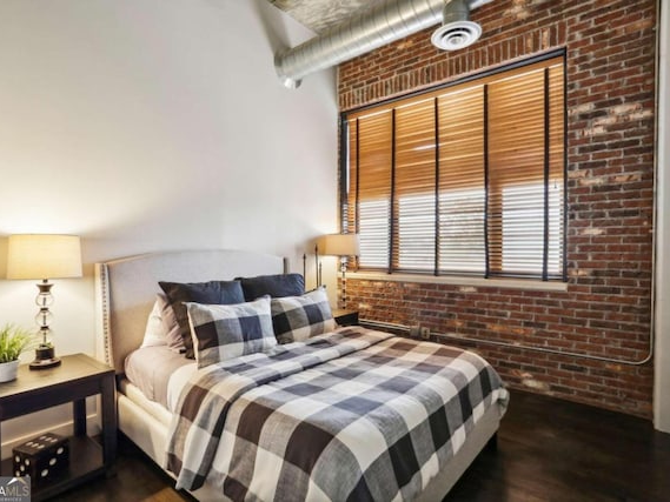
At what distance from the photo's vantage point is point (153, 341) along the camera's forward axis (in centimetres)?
245

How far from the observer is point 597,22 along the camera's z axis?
282 cm

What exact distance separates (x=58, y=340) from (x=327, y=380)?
68.4 inches

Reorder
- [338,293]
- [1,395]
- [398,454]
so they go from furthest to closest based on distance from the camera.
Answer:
[338,293] > [1,395] > [398,454]

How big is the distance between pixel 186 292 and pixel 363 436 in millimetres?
1577

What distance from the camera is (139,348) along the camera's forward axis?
2.47 meters

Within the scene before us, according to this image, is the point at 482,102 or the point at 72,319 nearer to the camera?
the point at 72,319

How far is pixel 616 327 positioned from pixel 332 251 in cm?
242

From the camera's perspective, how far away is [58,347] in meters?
2.31

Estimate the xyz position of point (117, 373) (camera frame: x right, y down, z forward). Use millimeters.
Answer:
(-1381, 776, 2374)

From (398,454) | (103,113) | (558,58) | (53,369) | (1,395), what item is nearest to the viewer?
(398,454)

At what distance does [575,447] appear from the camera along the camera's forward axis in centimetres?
233

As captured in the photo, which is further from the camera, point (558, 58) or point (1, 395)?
point (558, 58)

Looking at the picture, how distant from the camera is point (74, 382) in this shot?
1.91 metres

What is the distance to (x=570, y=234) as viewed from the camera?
2940 mm

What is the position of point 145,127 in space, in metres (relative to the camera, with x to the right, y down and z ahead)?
(-1.37, -0.89, 2.71)

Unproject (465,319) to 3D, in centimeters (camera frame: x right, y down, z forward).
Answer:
(120, 63, 347)

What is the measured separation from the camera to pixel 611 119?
2.77 metres

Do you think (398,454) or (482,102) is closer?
(398,454)

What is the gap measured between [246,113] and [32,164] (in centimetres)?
171

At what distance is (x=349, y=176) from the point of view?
14.6 feet

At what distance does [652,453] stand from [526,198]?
192 centimetres

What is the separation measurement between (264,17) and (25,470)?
3804mm
